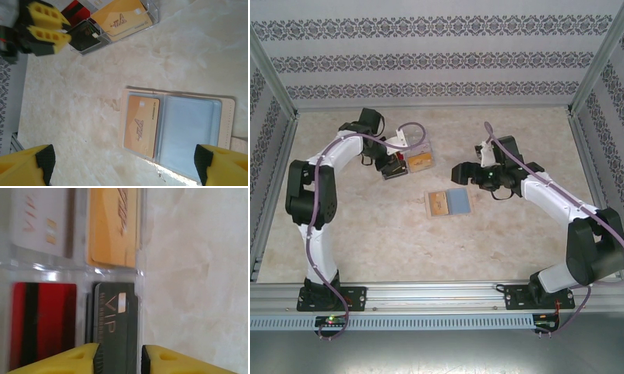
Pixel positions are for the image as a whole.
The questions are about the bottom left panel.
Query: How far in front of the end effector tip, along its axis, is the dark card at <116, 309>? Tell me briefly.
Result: 3.9 cm or so.
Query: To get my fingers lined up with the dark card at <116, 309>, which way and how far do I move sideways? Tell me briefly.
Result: Estimate: 0.3 cm to the left.
